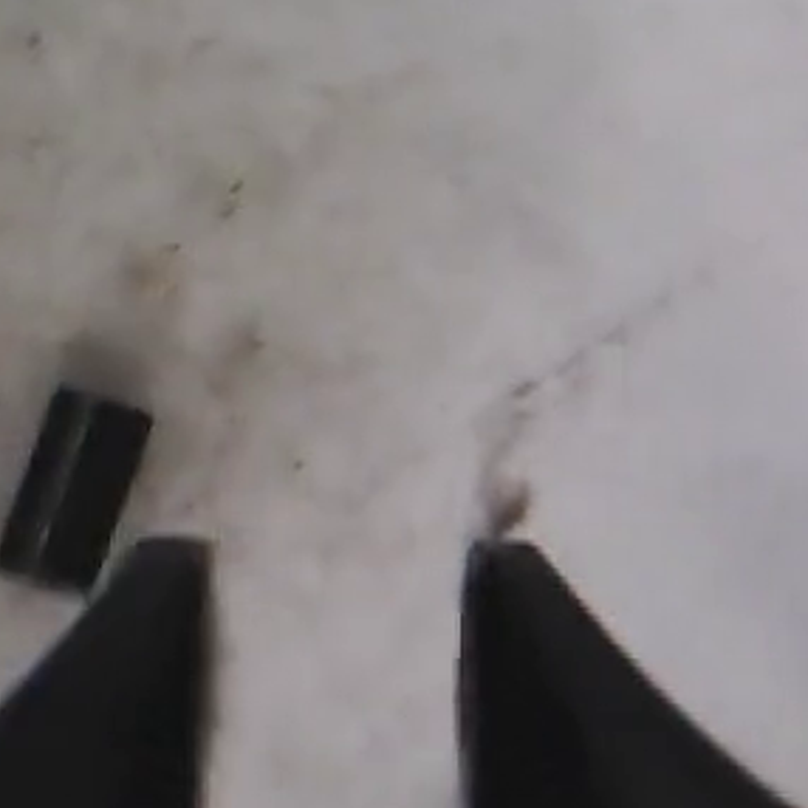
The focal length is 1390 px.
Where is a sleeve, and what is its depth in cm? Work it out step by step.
Pixel: (74, 487)
Edge pixels: (39, 587), (107, 398)
Size in pixels = sqrt((107 - 39)^2 + (587 - 398)^2) = 201 px
Physical size: about 3.4 cm
Depth = focal length * physical size / size in pixels = 1390 * 3.4 / 201 = 23.5 cm
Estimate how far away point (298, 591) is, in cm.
27.0
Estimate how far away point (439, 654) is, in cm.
27.7
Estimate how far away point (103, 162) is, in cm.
27.2
